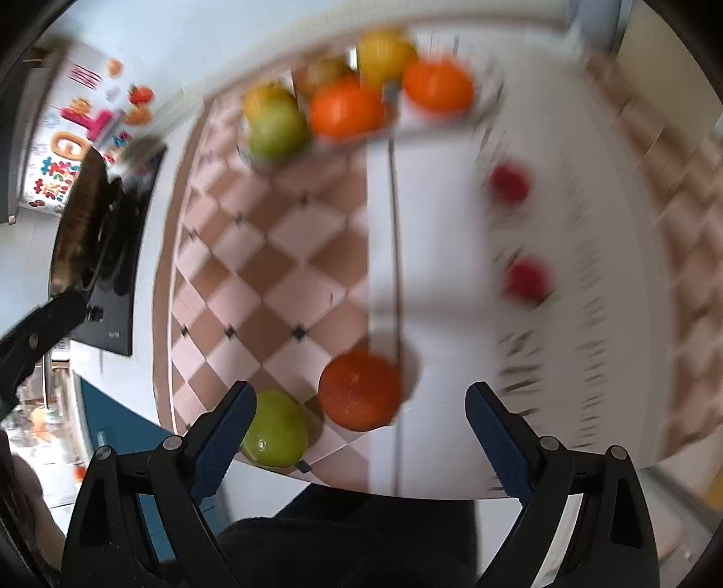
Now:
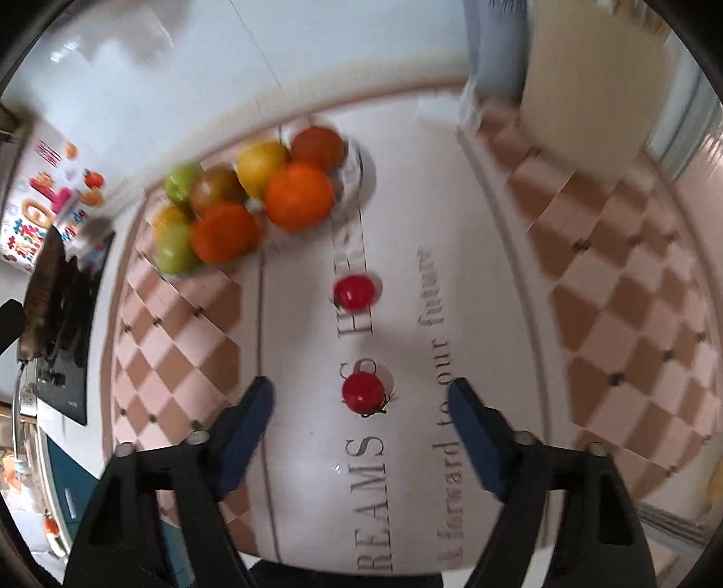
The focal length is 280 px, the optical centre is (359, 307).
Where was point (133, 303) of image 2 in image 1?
[201, 207]
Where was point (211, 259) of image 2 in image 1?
[335, 133]
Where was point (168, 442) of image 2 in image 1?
[253, 359]
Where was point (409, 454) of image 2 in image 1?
[561, 354]
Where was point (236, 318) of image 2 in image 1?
[361, 204]
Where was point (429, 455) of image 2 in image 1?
[578, 356]
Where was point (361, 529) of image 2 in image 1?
hidden
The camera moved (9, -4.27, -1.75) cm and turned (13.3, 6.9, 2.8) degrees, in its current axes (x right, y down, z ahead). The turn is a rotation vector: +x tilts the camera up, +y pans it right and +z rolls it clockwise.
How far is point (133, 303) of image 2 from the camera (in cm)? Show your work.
In image 1: (201, 207)
Lens distortion: too large to triangulate
Depth: about 31.1 cm
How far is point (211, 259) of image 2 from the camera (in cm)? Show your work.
In image 1: (335, 133)
Lens distortion: too large to triangulate
Depth: about 22.9 cm
